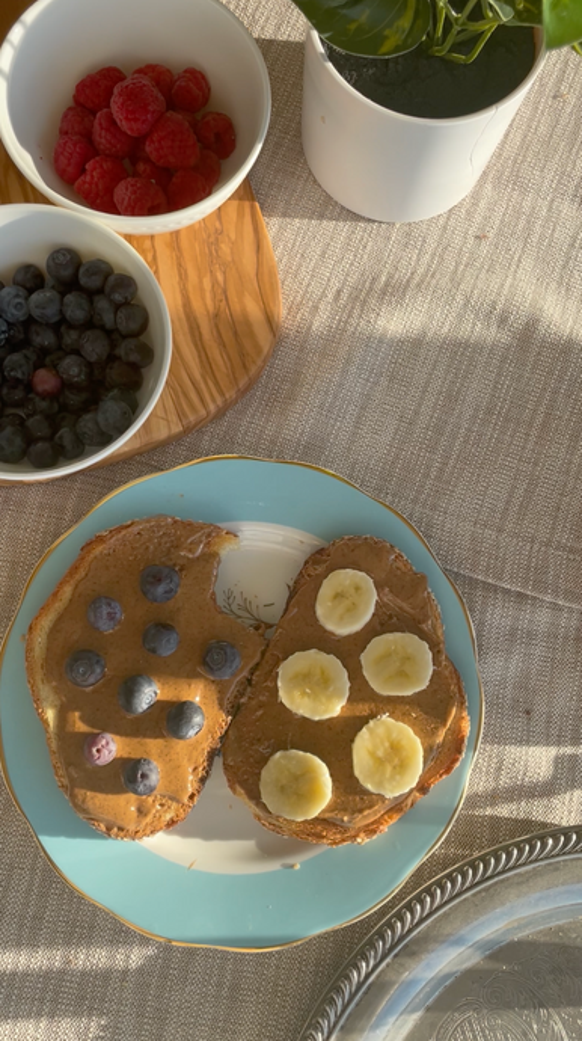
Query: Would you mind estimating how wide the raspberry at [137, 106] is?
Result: 2.1 centimetres
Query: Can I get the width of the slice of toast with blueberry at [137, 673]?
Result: 9.3 centimetres
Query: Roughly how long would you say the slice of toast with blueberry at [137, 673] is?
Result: 13.6 centimetres
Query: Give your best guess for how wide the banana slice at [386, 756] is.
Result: 2.9 centimetres
